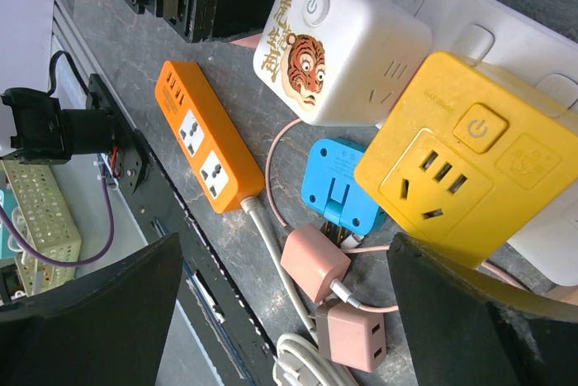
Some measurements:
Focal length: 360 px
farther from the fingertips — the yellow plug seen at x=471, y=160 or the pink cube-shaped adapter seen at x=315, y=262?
the pink cube-shaped adapter
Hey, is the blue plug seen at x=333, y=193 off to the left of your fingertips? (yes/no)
no
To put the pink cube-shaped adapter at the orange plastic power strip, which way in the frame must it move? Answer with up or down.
up
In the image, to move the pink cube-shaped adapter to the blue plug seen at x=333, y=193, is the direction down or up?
up
